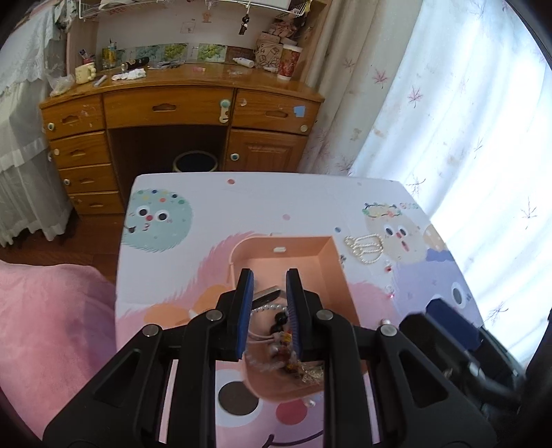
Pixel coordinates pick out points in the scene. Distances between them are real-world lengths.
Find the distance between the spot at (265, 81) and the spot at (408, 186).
638 mm.
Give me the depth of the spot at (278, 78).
819 mm.
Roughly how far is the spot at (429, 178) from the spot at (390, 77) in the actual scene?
312 mm.
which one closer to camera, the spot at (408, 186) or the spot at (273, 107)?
The spot at (408, 186).
